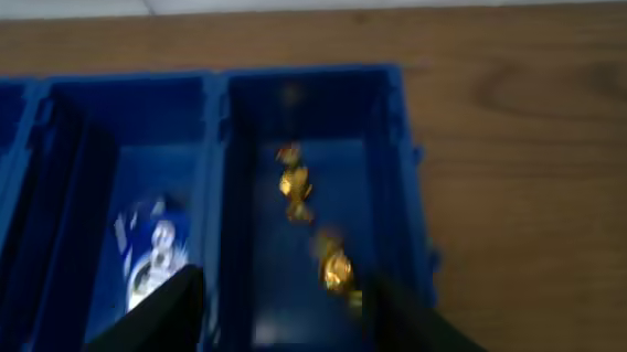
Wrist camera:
**By how much, and which way, is the blue tray at (x=126, y=137) off to the side of the gripper?
(a) left by 4.8 in
(b) right by 4.8 in**
a

**find the forward offset of the blue tray at (x=126, y=137) from the fingertips along the tool axis
(a) 11.6 in
(b) 6.3 in
(c) 3.5 in**
b

